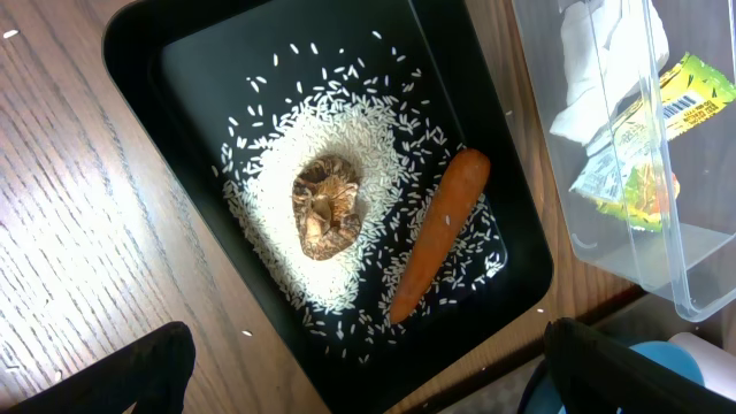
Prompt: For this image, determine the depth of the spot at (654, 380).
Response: About 0.063 metres.

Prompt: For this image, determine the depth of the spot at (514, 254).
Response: About 0.301 metres.

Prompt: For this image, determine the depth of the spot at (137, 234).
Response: About 0.221 metres.

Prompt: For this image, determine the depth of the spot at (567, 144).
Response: About 0.287 metres.

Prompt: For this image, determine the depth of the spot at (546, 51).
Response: About 0.265 metres.

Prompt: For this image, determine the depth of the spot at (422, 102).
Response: About 0.259 metres.

